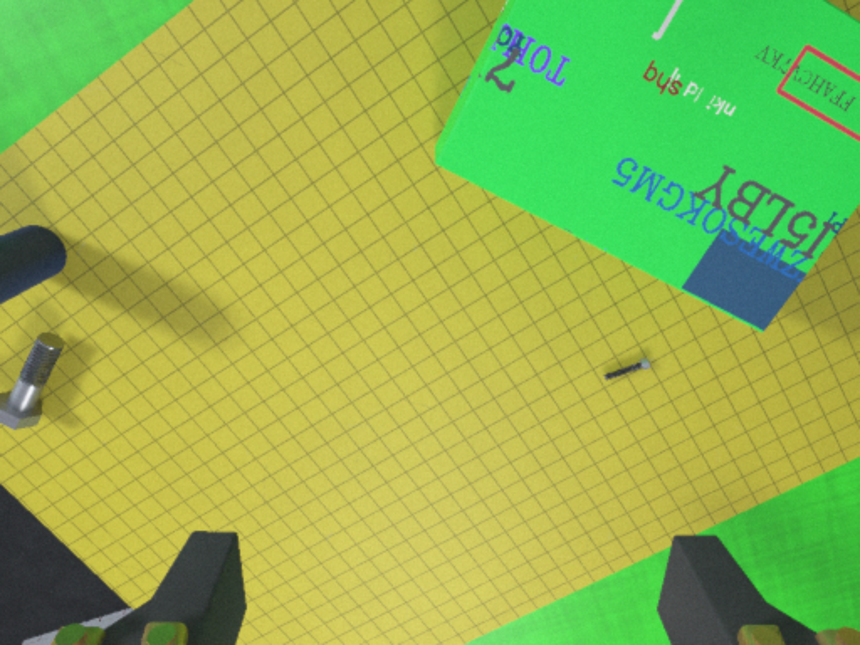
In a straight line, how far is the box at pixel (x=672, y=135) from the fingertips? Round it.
5 in
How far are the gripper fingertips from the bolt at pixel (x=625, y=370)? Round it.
6 in
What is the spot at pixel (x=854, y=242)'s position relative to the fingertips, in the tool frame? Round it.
right 6 in, then up 1 in, then forward 5 in
